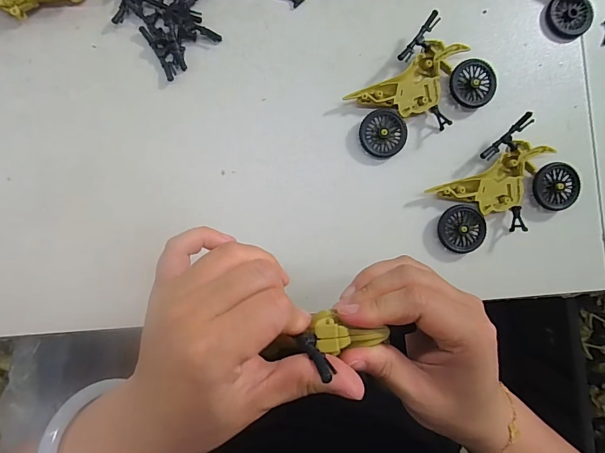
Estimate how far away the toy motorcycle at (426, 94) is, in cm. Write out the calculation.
Edges: (364, 150), (469, 48)
True size ≈ 11.9 cm
Size in pixels = √((469 − 364)² + (150 − 48)²) = 146 px
Focal length ≈ 370 px
Depth = focal length × true size ÷ size in pixels = 370 × 11.9 ÷ 146 = 30.2 cm
